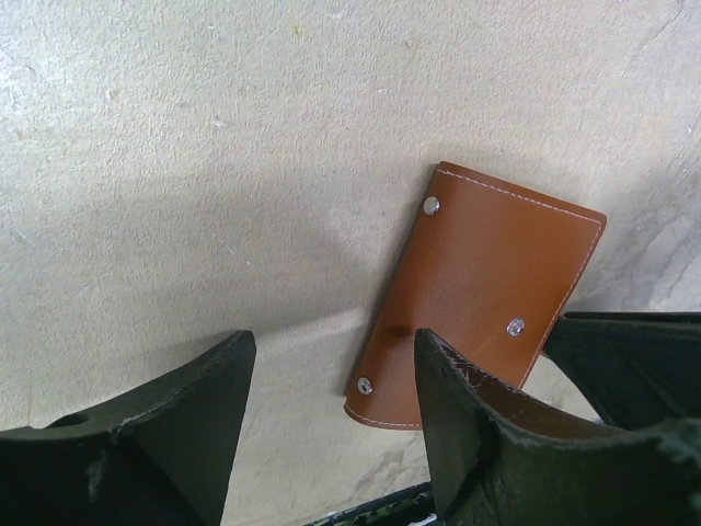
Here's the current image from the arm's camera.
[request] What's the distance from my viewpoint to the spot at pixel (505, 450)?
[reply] 0.063 m
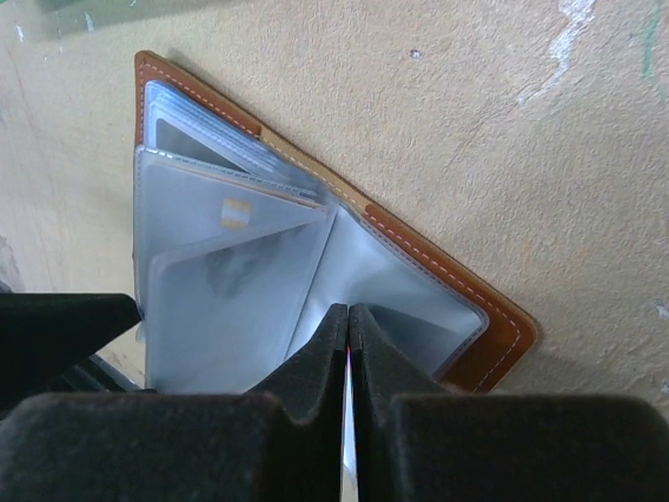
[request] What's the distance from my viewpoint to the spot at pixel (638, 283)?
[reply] 0.096 m
